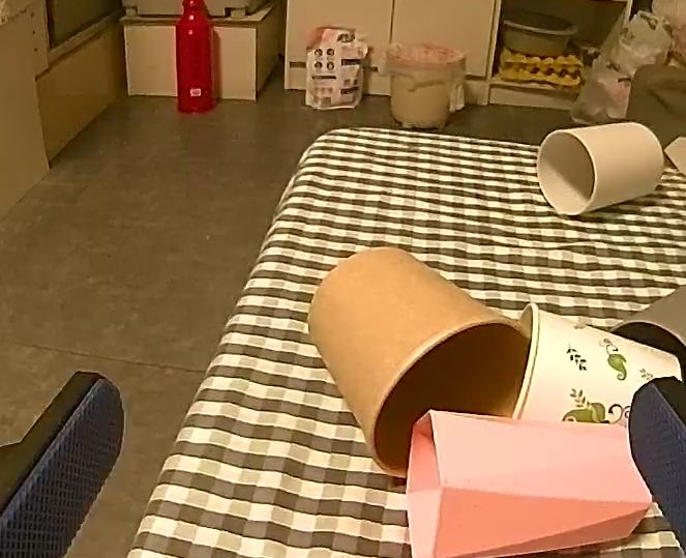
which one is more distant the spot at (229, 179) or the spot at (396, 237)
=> The spot at (229, 179).
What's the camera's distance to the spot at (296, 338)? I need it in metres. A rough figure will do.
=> 0.4 meters.
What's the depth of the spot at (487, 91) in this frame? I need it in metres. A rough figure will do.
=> 2.1 meters.
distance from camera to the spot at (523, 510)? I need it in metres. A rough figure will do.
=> 0.2 meters.
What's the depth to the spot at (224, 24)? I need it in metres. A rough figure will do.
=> 1.9 meters.
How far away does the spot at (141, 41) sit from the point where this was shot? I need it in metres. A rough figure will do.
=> 2.0 meters.
